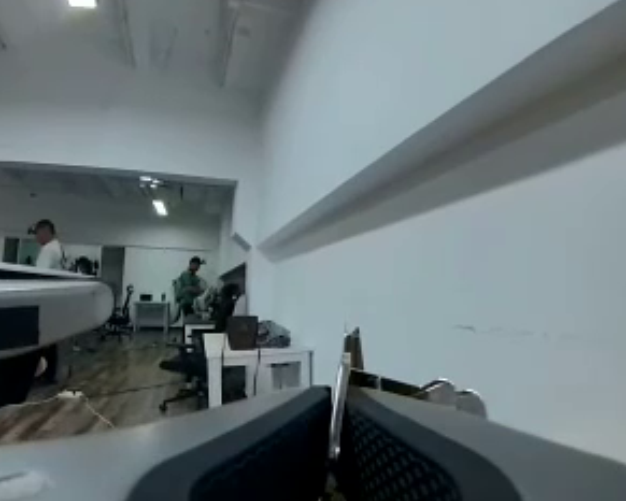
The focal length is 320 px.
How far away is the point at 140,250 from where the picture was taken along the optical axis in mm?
5367

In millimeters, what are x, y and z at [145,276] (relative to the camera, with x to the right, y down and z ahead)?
(-2904, 453, 5347)

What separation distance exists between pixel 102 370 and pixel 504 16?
5175 millimetres

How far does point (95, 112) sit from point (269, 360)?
9.673 ft

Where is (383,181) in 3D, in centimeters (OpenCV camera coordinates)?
(27.0, -26.4, 120.4)

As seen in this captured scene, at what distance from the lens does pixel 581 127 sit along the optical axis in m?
0.501

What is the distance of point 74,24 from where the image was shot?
2.374 meters

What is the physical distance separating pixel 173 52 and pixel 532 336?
144.07 inches

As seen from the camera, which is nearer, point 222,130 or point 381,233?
point 381,233

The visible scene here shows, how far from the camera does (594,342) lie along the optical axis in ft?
1.552

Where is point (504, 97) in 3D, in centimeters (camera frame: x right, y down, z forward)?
(41.4, -33.5, 59.7)

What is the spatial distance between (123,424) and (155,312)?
3.310 meters

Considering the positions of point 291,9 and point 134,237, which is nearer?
point 291,9

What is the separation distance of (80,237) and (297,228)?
507.3 cm

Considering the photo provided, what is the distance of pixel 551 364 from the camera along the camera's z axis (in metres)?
0.558

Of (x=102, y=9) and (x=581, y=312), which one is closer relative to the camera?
(x=581, y=312)

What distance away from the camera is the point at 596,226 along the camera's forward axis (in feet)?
1.581

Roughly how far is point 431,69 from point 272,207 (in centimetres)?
182.9

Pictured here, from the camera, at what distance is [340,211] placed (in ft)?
5.347

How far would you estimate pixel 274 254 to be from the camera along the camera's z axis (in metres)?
3.023

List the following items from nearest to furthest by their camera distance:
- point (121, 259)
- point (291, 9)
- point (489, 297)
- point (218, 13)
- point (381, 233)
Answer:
1. point (489, 297)
2. point (381, 233)
3. point (291, 9)
4. point (218, 13)
5. point (121, 259)

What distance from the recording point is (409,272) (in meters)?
1.068

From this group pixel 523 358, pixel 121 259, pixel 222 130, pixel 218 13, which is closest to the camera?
pixel 523 358
